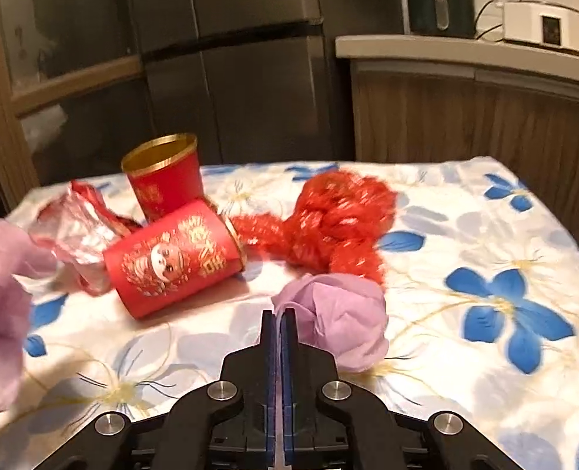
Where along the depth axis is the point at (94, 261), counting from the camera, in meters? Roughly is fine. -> 0.24
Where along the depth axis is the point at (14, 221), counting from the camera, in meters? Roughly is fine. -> 0.42
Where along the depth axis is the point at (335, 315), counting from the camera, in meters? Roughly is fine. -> 0.13
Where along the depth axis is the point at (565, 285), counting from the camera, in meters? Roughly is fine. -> 0.22
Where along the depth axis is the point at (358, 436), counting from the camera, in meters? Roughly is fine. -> 0.06
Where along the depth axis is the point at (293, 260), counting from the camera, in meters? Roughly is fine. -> 0.26
